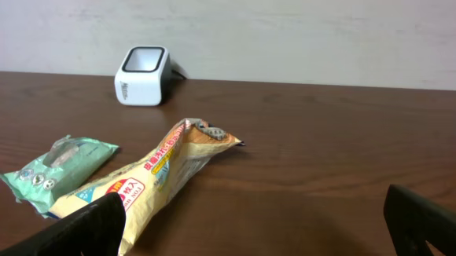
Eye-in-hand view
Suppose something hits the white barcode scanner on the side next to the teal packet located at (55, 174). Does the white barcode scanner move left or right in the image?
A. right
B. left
A
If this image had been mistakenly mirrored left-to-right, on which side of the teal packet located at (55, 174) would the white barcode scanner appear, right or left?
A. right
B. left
B
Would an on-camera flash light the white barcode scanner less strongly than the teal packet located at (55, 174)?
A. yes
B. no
A
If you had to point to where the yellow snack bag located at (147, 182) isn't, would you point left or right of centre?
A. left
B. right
B
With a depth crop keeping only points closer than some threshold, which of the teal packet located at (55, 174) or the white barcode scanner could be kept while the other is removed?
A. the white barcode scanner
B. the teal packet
B
